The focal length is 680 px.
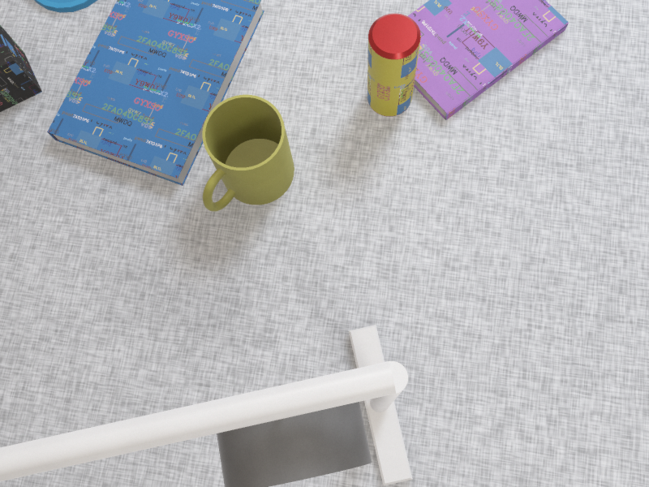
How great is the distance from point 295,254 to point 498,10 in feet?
1.26

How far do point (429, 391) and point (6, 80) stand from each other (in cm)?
59.6

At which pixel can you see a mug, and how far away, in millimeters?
(244,145), 801 millimeters

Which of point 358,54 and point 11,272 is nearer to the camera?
point 11,272

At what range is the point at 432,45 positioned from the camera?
2.660ft

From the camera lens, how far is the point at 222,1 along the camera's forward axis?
834 mm

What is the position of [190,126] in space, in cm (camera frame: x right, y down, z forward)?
(-15.6, -13.6, 78.9)

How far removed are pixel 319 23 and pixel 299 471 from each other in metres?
0.59

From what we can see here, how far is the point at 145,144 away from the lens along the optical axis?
2.579 ft

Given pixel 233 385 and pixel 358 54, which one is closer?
pixel 233 385

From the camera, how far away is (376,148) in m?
0.80

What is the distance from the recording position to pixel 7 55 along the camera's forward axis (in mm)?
771

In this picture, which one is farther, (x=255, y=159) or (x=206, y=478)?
(x=255, y=159)

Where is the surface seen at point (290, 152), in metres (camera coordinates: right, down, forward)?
(-0.038, -0.099, 0.746)

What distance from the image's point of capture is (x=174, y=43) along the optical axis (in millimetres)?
821

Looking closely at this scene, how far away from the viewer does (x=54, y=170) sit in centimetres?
81.0

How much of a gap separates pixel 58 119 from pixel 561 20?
60.8 centimetres

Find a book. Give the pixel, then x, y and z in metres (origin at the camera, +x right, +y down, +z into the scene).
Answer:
(477, 45), at (0.181, -0.234, 0.807)

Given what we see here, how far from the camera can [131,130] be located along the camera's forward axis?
2.598ft

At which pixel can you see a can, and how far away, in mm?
(392, 63), 689 mm
